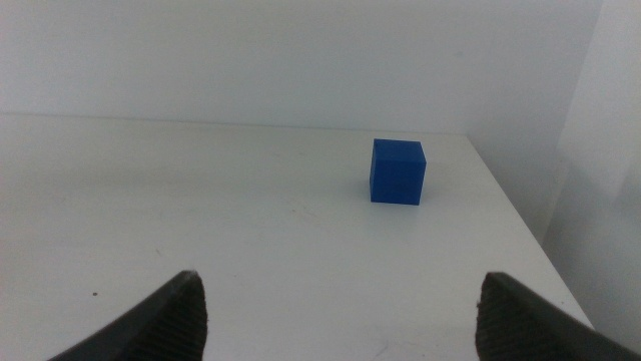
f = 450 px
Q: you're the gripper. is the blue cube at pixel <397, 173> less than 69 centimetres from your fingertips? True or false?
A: True
